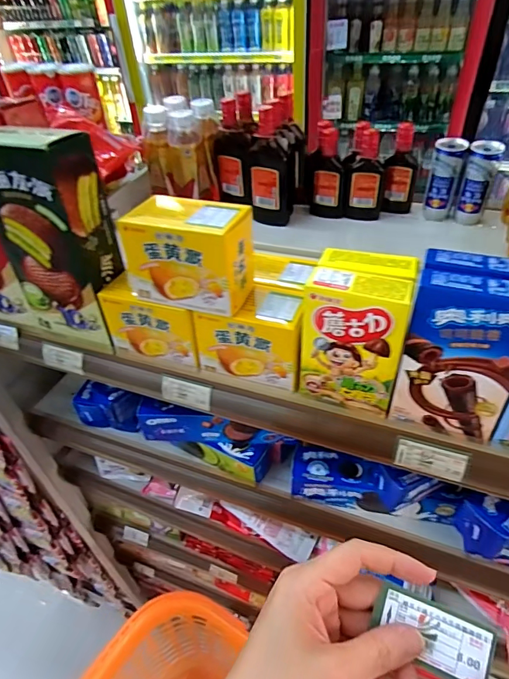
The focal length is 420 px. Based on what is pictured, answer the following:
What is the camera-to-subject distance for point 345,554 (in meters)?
0.260

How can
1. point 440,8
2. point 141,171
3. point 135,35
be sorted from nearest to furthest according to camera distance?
point 141,171 < point 440,8 < point 135,35

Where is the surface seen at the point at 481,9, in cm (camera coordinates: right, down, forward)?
(80.7, -117.3, 150.1)

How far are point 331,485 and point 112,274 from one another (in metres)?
0.360

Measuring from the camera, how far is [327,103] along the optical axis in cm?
184.3

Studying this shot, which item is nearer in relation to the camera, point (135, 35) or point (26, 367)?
point (26, 367)

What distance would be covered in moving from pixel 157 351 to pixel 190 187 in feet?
1.518

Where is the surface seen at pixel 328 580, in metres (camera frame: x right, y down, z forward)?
(0.044, 0.142, 0.251)

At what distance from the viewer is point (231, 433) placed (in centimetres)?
55.5

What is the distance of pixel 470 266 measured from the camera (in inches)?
13.33

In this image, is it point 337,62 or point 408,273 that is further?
point 337,62

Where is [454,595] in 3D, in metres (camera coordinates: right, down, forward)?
(0.284, 0.363, 0.605)

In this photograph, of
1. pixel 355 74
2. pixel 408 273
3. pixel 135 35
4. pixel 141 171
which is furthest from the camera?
pixel 135 35

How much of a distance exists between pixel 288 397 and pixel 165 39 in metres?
2.365

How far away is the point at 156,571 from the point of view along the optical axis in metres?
1.009

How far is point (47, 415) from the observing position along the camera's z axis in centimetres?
68.6

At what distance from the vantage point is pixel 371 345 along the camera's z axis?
14.23 inches

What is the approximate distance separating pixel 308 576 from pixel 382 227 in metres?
0.704

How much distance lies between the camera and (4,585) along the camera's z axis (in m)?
1.382

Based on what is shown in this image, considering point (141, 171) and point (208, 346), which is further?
point (141, 171)

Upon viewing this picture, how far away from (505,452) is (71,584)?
1.058 meters

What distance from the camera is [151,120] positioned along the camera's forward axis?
802 mm

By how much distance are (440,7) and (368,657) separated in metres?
2.138
